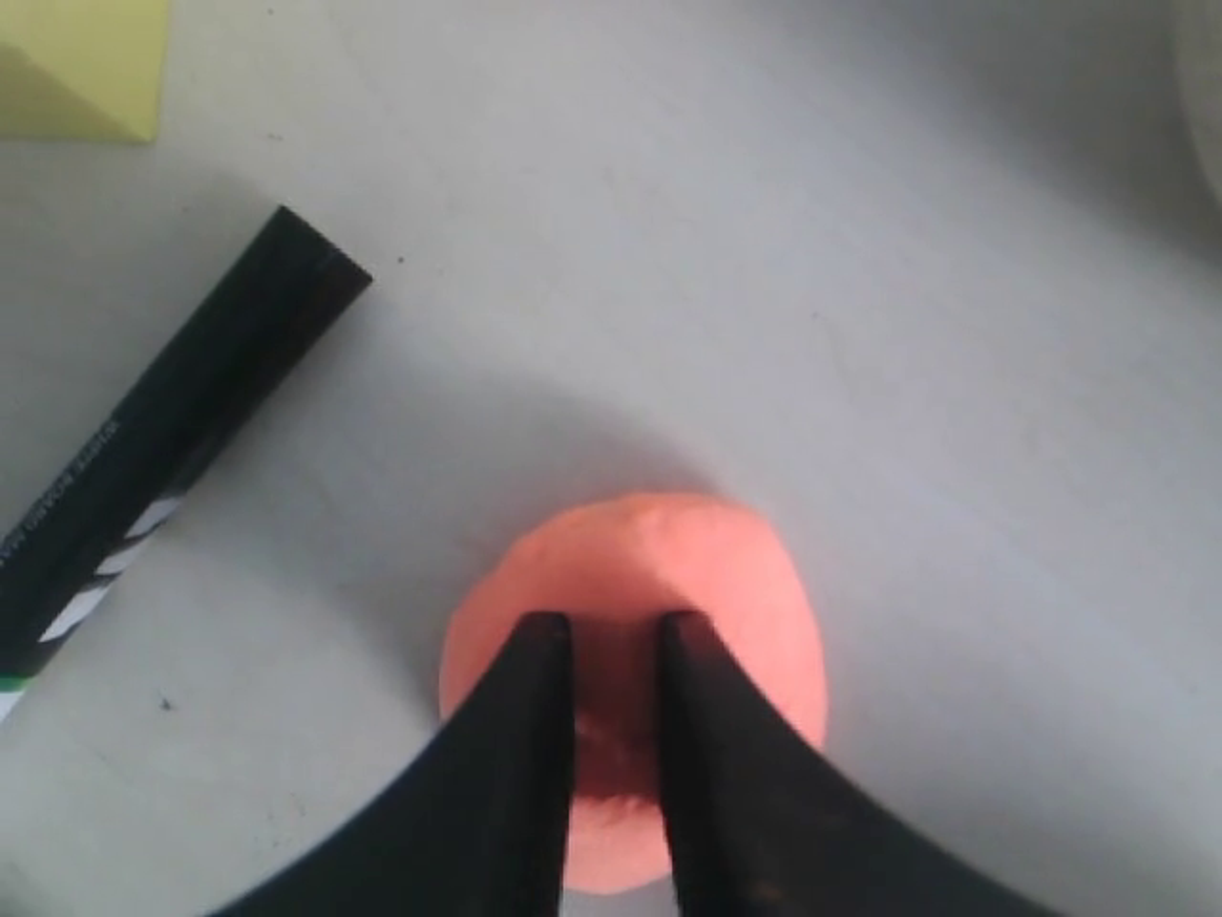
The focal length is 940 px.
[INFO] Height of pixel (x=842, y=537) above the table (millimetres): 0
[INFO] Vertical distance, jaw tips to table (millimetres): 16
